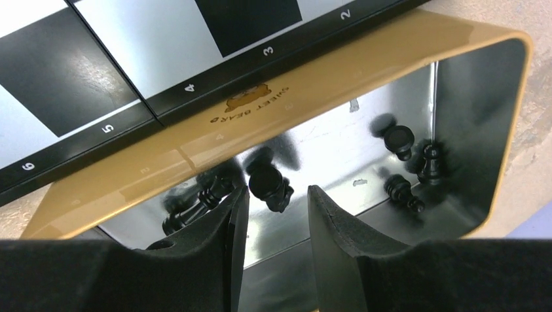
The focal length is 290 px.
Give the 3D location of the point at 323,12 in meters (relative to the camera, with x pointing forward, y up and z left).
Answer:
(0.102, 0.051, -0.017)

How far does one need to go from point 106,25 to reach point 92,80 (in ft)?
0.06

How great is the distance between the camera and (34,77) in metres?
0.09

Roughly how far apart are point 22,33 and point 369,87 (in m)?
0.10

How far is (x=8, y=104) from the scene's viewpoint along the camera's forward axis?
3.57 inches

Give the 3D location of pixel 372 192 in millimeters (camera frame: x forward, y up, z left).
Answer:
(185, -24, -63)

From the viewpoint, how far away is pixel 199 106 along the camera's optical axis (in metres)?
0.11

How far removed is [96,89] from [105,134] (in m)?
0.02

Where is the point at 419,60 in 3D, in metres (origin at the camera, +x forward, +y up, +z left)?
(0.084, 0.029, -0.043)

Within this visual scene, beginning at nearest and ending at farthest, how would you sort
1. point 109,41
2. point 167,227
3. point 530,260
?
point 530,260 → point 109,41 → point 167,227

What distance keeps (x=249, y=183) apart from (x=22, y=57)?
98 millimetres

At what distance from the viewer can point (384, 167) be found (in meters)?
0.17

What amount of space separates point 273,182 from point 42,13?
0.11m

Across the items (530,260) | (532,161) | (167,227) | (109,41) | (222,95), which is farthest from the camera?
(532,161)

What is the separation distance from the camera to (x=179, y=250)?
2.57 inches

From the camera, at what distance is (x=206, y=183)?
0.14 metres

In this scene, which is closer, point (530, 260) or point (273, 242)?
point (530, 260)

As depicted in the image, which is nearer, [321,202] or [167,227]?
[321,202]

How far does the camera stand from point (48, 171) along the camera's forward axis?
106mm

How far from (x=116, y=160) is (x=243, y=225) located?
0.183 ft

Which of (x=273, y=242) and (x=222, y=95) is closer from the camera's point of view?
(x=222, y=95)

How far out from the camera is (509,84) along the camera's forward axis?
0.10 meters

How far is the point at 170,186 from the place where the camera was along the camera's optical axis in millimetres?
85
